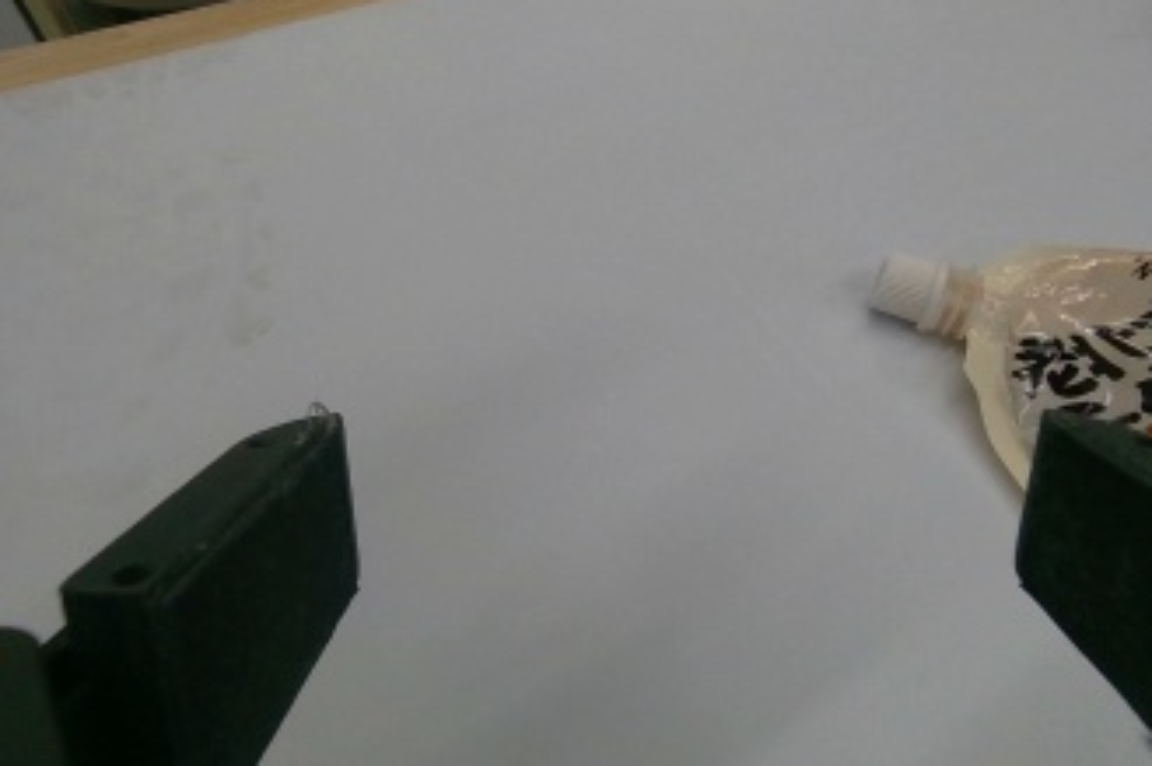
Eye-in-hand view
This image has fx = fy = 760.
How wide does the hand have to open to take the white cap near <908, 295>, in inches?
0.7 in
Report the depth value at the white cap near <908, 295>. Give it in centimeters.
21.4 cm
